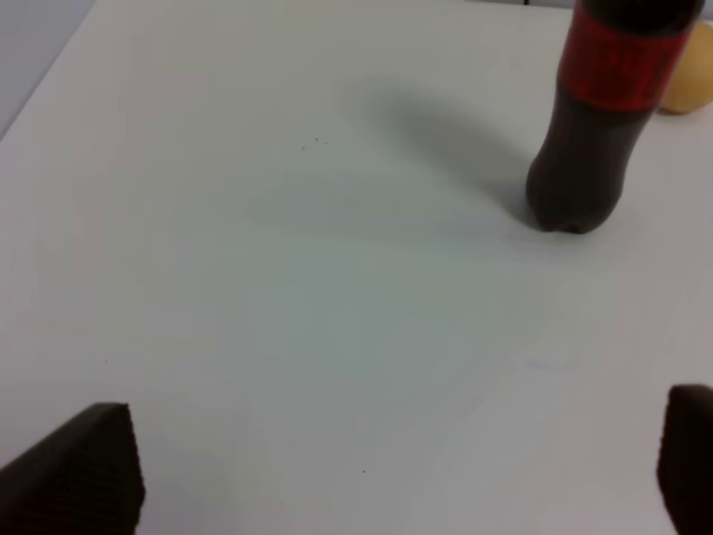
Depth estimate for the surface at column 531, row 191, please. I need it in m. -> 0.465m or so.
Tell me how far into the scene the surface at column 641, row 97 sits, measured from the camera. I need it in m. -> It's about 0.370m away.
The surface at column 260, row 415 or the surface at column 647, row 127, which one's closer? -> The surface at column 260, row 415.
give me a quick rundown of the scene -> The camera looks down at a mostly bare white tabletop, with dark gripper fingers at the lower left and right. A dark bottle with a red label stands at the upper right, cut off by the top of the frame. A yellowish rounded object is partly hidden behind it.
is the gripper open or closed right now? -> It's open, with nothing between the fingers.
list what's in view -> A dark bottle with a red label, a yellowish rounded object, a white tabletop and two dark gripper fingers.
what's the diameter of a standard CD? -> A standard CD is 120 mm across.
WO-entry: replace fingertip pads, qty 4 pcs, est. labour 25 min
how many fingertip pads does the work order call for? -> 4 pcs
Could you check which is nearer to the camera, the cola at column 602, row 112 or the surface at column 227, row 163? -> The closer one is the cola at column 602, row 112.
